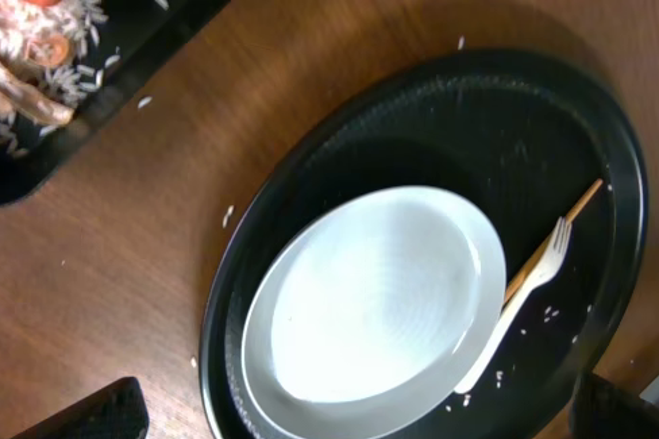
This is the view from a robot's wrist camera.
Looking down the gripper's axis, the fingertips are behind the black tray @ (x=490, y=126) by 0.21 m.
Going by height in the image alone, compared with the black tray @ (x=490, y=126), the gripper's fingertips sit lower.
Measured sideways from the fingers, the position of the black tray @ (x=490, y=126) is 0.08 m right.
